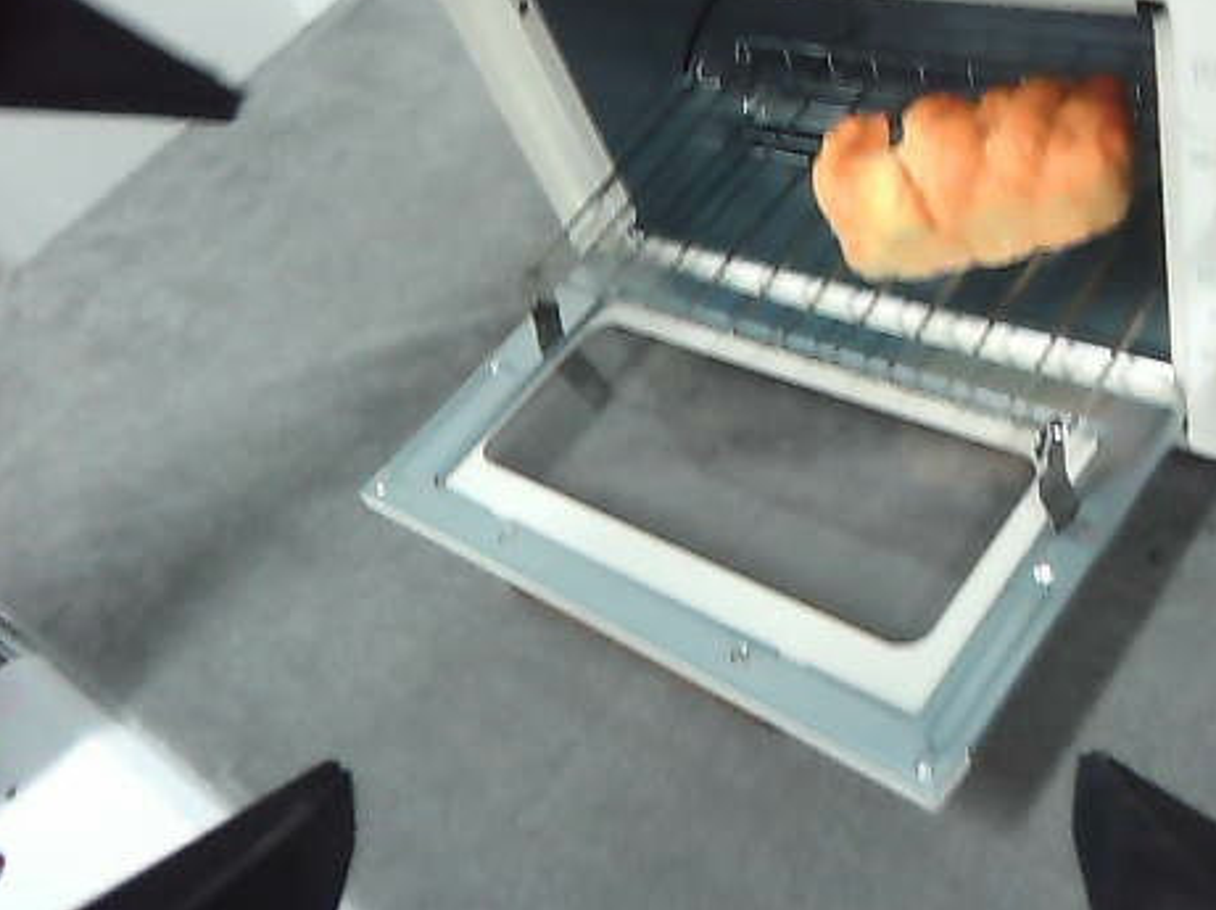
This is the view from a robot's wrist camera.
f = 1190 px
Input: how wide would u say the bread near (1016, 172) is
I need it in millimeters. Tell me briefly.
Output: 57 mm, roughly.
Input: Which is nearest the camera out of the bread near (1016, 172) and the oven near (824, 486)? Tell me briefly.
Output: The nearer one is the bread.
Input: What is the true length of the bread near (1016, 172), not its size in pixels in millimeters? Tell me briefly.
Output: It's about 104 mm long.
